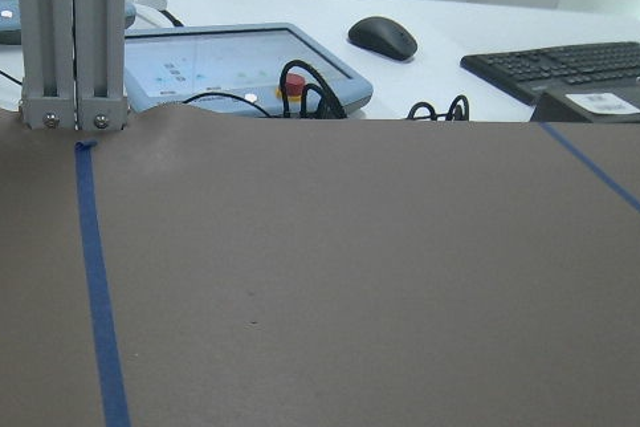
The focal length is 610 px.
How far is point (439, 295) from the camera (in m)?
0.348
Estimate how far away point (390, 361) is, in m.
0.305
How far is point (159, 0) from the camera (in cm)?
89.1
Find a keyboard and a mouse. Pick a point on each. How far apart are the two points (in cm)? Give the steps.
Keyboard: pixel (614, 64), depth ≈ 94.1 cm
Mouse: pixel (375, 33), depth ≈ 87.4 cm
Offset in the image plane ≈ 38.4 cm
Depth offset = 94.1 − 87.4 = 6.7 cm
Distance = √(offset in the image plane² + depth offset²) = √(38.4² + 6.7²) = 39.0 cm
